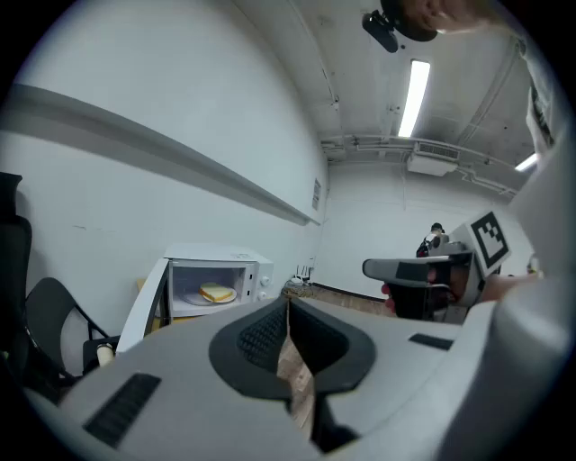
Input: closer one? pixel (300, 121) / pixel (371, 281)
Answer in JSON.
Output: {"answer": "pixel (300, 121)"}
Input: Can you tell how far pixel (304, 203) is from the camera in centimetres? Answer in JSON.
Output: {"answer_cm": 214}
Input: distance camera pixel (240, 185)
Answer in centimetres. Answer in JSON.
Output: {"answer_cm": 118}
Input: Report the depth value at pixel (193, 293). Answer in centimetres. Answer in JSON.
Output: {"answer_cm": 53}
